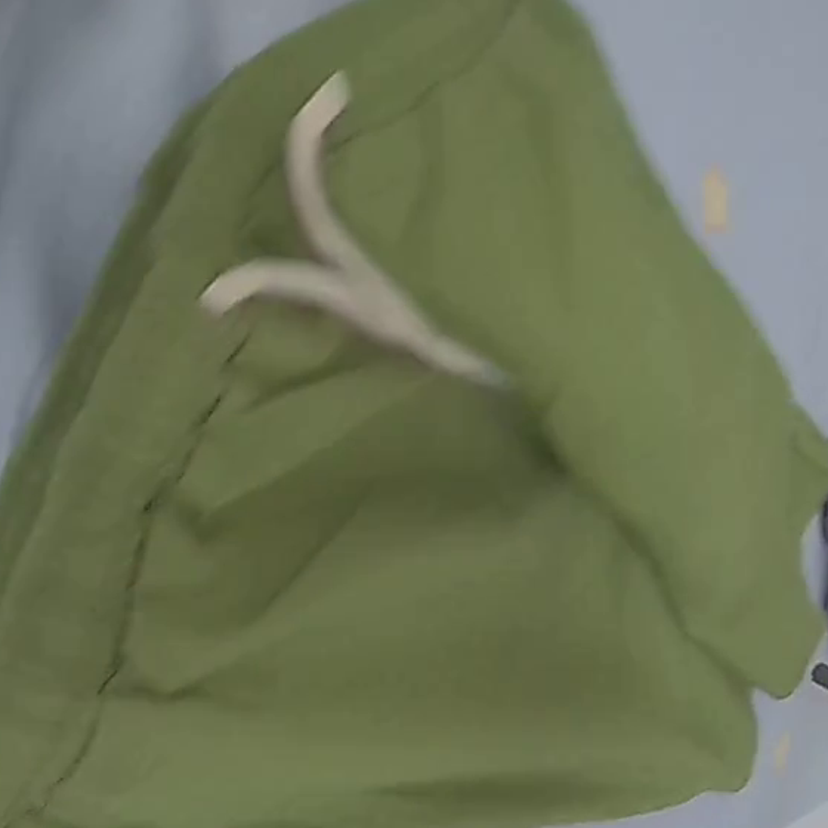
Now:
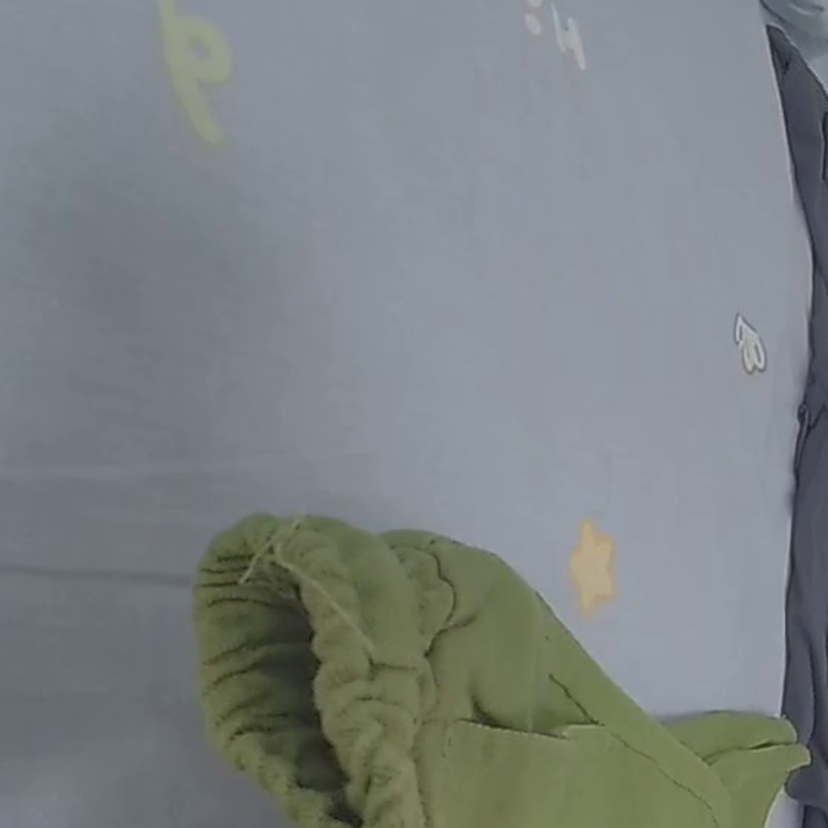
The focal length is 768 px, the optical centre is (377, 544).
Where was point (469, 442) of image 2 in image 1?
[657, 60]
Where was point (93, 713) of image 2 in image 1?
hidden
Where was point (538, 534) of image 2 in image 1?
[688, 147]
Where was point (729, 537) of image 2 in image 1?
[809, 272]
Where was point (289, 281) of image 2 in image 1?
out of view
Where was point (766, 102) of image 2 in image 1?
out of view
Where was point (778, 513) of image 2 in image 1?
out of view
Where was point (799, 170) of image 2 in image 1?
out of view
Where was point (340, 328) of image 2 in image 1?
out of view
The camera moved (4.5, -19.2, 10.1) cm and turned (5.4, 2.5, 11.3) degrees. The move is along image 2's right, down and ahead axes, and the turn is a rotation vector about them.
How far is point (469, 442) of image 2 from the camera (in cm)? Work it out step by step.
Same point in image 1: (657, 60)
Lens distortion: too large to triangulate
Estimated depth ≈ 24.9 cm
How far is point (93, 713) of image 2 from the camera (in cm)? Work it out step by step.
Same point in image 1: hidden, so can't triangulate
Estimated depth ≈ 16.0 cm
